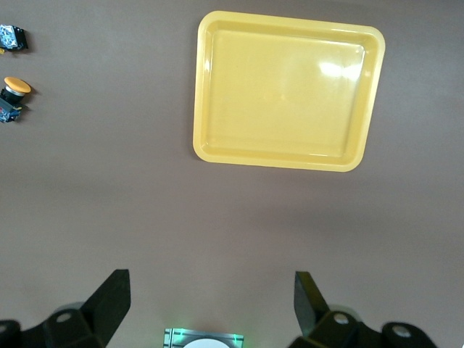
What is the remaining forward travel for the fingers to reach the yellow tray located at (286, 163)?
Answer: Projected onto the approach axis, the distance from the fingertips to the yellow tray located at (286, 163) comes to 15.6 in.
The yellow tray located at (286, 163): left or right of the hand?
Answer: From the hand's current position, the yellow tray located at (286, 163) is to the right.
